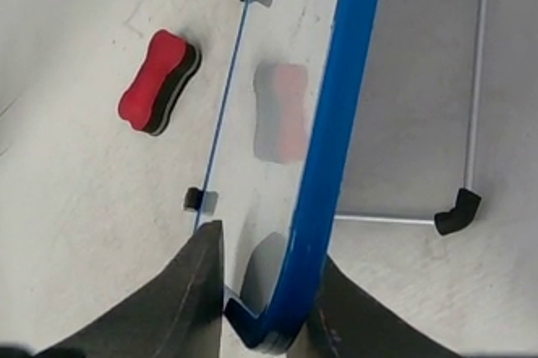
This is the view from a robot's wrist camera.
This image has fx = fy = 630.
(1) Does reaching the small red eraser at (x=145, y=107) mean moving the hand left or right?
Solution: left
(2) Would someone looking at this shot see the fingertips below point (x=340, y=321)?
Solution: No.
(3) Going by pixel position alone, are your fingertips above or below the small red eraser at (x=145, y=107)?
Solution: Below.
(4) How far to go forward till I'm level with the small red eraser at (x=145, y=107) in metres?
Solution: About 0.234 m.
